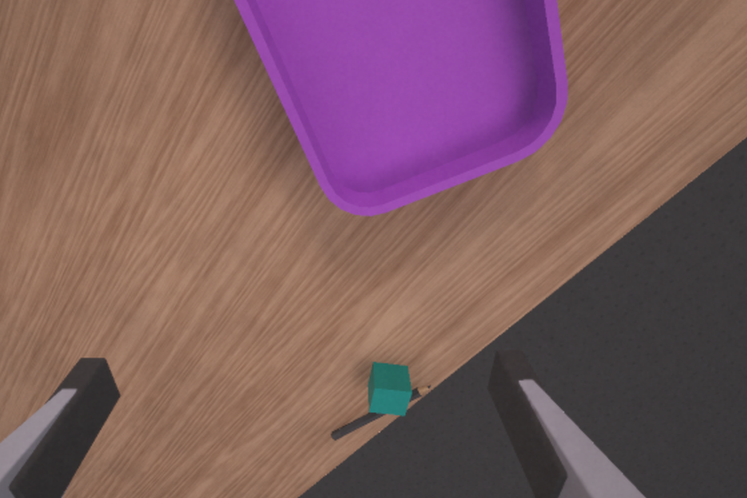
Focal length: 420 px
Input: I need to point straight at the tray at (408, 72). How much left/right, how much up/down? Answer in cm.
Output: 4.4 centimeters right; 6.8 centimeters up
Input: Is the gripper's aim off the point at (398, 253) by no more than 2 centimeters? Reply YES or NO.
Output: NO
Input: Distance from the jaw tips to the pencil along the approach axis? Answer in cm.
Output: 12.4 centimeters
Input: In this picture, how far from the camera is the block? Answer in cm.
Output: 26.8 centimeters
Input: Under 53 centimeters from my fingertips to the point at (27, 411)? Reply YES or NO.
Output: YES
Input: Test item: indicate whether the block is located left or right of the gripper.
Output: right
Input: Would moving the gripper 8 centimeters in its pointing direction leave it still before the tray? Reply YES or NO.
Output: YES
Input: The point at (568, 212) — how far ahead of the fingertips along the approach axis? Answer in cm.
Output: 12.5 centimeters
